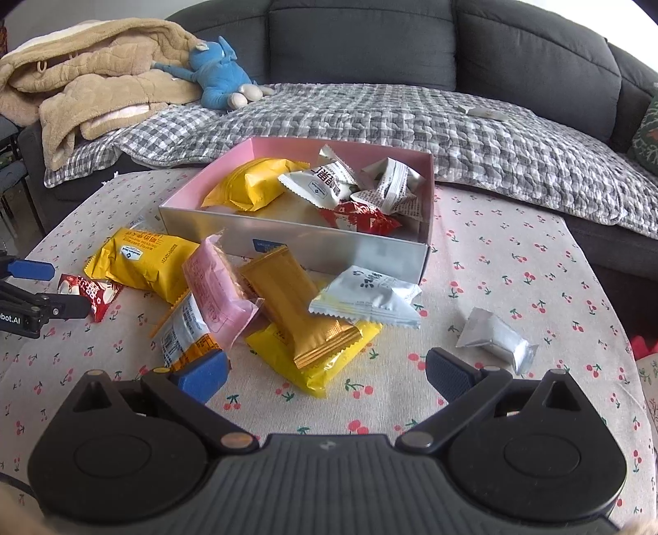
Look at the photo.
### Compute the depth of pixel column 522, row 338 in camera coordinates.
17.8 centimetres

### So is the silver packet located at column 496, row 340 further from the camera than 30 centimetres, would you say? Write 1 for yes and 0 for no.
0

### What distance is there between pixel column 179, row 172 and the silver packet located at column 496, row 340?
49.6 centimetres

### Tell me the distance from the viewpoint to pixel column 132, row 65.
59.1 centimetres

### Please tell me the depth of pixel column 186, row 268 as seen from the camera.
22.0 centimetres

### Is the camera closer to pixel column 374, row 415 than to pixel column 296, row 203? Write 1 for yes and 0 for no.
1

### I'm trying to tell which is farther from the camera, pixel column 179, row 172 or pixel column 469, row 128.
pixel column 179, row 172

